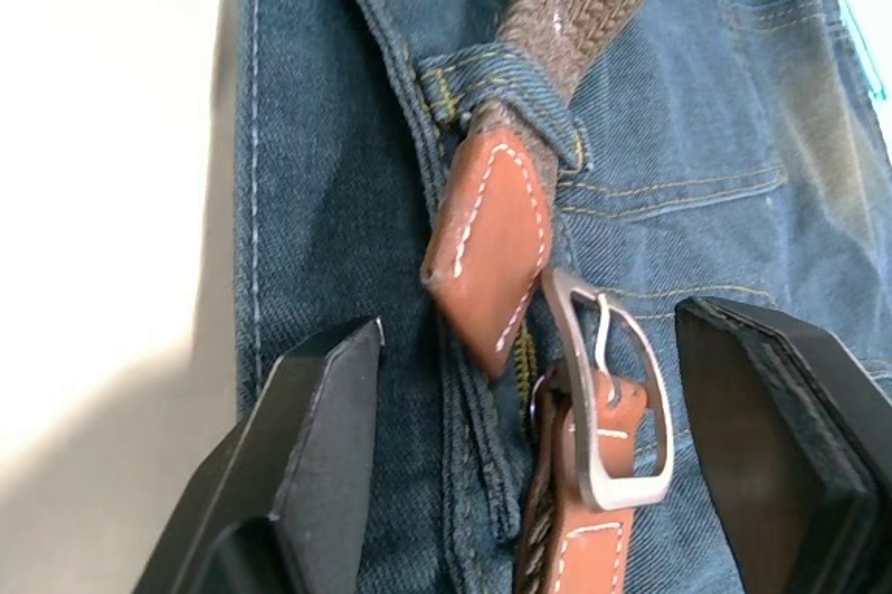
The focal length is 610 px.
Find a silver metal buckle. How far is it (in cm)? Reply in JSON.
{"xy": [605, 492], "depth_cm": 10.1}
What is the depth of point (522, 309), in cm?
11.2
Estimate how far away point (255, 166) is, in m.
0.106
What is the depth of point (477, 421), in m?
0.107
